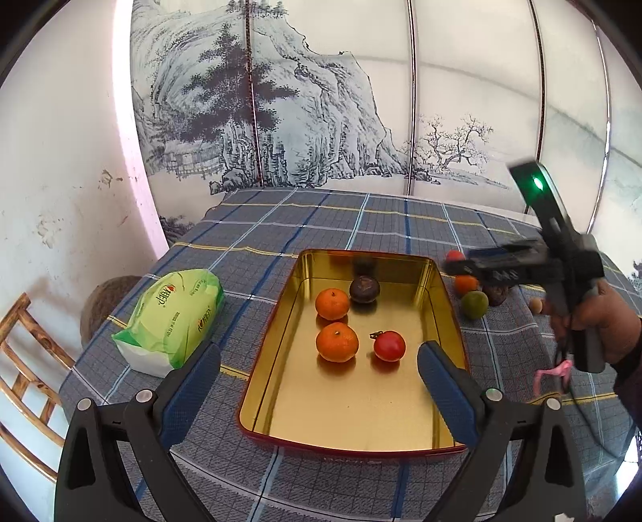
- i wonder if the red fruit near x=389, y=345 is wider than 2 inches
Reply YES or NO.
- NO
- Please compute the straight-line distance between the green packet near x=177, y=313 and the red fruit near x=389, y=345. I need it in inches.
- Roughly 8.4 inches
